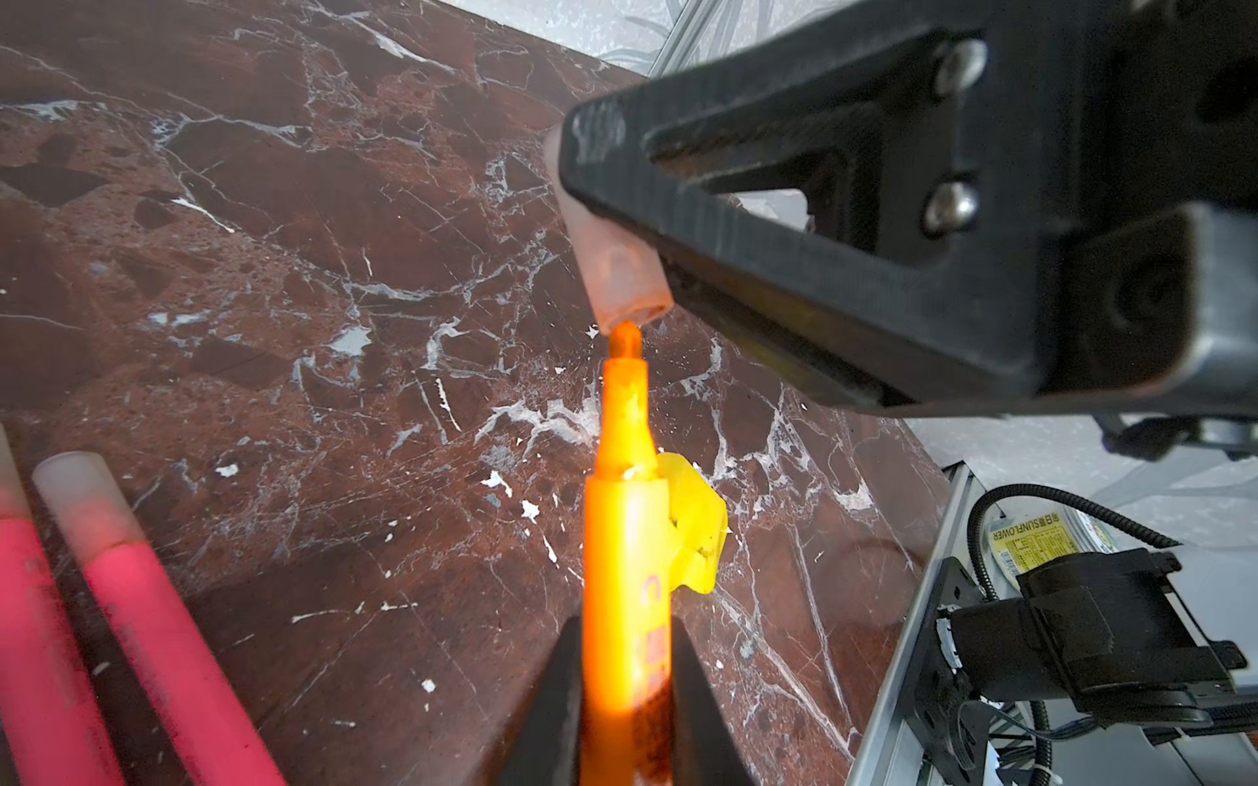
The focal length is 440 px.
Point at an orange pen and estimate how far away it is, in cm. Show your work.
Location: (631, 542)
Edges: (584, 553), (673, 555)
Span in the image = √((673 − 584)² + (555 − 553)²) = 89 px
True span ≈ 1.4 cm
Distance from the camera = focal length × true span ÷ span in the image = 440 × 1.4 ÷ 89 = 6.9 cm
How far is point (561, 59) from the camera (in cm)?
54.9
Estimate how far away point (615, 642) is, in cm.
6.6
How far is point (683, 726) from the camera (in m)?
0.061
